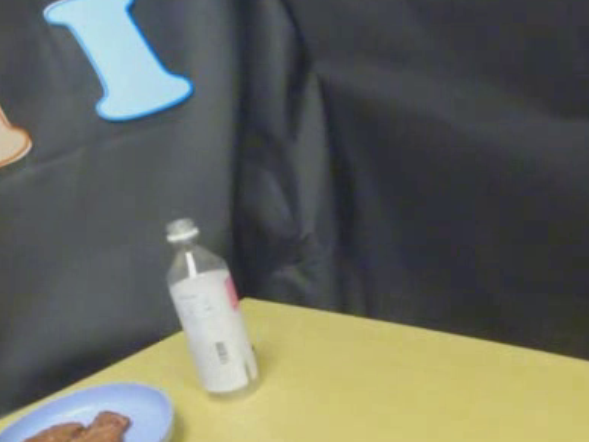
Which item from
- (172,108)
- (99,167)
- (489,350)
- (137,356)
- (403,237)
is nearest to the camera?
(489,350)

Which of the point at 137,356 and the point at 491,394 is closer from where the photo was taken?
the point at 491,394

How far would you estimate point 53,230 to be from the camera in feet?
2.353

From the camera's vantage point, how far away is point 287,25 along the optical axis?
1.075 meters

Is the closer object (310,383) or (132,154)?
(310,383)

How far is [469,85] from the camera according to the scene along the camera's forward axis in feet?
2.897

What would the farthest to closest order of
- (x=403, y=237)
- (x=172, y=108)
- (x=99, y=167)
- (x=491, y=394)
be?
(x=403, y=237), (x=172, y=108), (x=99, y=167), (x=491, y=394)

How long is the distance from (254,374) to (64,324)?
38.0cm

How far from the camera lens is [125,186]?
0.800 metres

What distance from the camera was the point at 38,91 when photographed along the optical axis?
28.90 inches

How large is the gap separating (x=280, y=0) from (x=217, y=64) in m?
0.319

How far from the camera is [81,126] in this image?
0.770 m

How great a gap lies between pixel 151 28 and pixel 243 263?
0.550 meters

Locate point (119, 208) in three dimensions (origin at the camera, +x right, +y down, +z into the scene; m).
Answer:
(-0.284, -0.028, 0.787)

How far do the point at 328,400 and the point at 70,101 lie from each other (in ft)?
2.180

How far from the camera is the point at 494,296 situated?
966mm

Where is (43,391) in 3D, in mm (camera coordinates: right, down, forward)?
(-388, 302, 661)

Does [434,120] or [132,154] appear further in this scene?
[434,120]

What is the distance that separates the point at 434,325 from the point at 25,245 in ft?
2.830

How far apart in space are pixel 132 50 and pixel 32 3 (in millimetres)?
211

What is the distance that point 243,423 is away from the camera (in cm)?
43.8

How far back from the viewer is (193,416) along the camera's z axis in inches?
18.31

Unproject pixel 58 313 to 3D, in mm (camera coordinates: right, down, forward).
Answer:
(-366, 160, 699)
